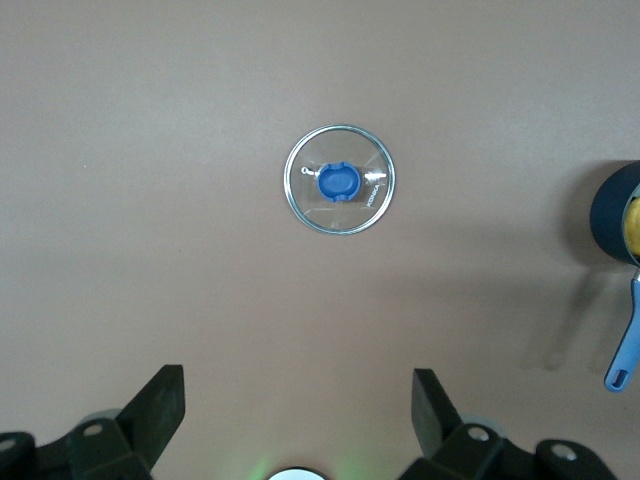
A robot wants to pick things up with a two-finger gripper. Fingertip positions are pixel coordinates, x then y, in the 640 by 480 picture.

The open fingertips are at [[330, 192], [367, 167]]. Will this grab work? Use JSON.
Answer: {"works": false, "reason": "finger_hits_object"}

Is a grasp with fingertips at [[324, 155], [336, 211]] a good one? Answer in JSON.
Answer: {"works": true}

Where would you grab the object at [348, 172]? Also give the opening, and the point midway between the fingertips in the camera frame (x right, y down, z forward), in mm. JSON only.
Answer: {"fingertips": [[321, 161], [356, 201]], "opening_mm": 80, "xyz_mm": [24, -94, 586]}

